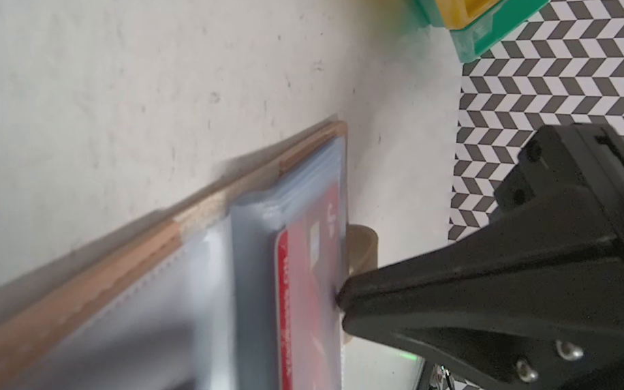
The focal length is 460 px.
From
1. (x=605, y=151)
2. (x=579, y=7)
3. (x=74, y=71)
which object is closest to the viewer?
(x=74, y=71)

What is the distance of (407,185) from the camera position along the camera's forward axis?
0.371 m

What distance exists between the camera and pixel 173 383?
92 mm

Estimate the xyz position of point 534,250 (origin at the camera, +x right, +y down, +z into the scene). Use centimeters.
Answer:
(6.3, 1.4, 15.0)

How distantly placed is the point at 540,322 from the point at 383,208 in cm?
15.1

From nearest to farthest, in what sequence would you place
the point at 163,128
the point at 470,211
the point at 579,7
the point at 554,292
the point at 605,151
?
the point at 163,128, the point at 554,292, the point at 605,151, the point at 579,7, the point at 470,211

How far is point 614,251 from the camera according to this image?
15.0 cm

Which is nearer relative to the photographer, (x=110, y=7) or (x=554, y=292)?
(x=110, y=7)

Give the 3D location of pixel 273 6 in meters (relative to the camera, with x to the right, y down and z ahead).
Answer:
(-0.010, -0.046, 0.114)

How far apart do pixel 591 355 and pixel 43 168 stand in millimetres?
152

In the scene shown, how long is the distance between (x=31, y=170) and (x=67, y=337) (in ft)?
0.081

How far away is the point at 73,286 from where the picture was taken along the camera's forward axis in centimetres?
6.5

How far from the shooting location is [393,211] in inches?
12.82

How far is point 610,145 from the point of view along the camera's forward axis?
179 millimetres

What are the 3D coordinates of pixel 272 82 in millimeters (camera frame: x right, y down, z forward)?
(-11, -28, 120)

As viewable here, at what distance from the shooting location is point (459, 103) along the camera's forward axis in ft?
2.610

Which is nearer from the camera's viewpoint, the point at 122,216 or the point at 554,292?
the point at 122,216

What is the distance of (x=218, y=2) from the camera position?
0.090 meters

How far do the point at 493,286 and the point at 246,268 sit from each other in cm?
7.7

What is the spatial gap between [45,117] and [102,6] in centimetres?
1.8

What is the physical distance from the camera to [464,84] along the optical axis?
0.792 meters

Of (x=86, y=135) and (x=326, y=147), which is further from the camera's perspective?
(x=326, y=147)

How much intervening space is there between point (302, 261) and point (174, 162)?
50 millimetres
